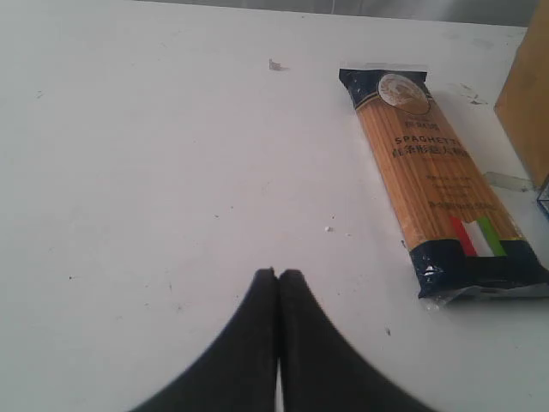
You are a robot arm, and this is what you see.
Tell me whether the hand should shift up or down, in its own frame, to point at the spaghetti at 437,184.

It's down in the gripper's frame.

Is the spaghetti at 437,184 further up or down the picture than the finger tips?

The spaghetti at 437,184 is further up in the picture.

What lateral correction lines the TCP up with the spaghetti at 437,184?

13.6 centimetres right, roughly.

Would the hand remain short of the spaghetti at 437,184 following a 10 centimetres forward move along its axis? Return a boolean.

true

